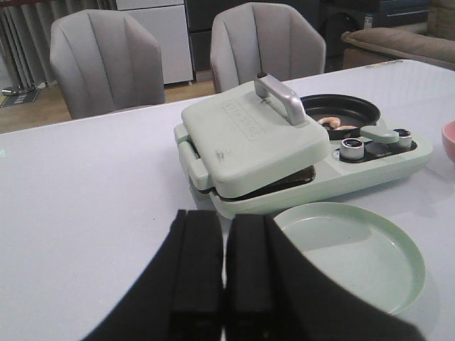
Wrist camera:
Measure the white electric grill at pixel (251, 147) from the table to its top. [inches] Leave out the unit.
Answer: 6.3
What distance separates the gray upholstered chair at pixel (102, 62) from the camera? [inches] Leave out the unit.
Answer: 65.6
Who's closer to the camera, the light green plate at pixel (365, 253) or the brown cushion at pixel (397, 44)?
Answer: light green plate
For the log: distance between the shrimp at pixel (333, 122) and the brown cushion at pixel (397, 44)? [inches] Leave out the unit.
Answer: 50.5
